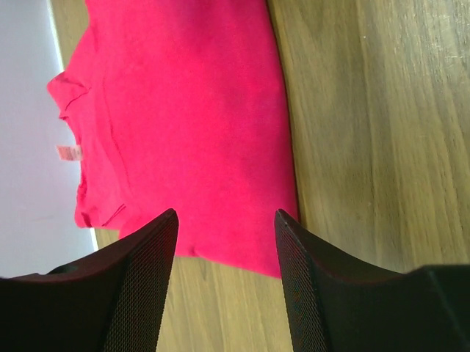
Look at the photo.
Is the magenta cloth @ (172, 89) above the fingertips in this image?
Yes.

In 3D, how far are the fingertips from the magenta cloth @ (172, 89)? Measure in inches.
My estimate: 5.8in.

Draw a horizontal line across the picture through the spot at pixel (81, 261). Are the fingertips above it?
Yes.

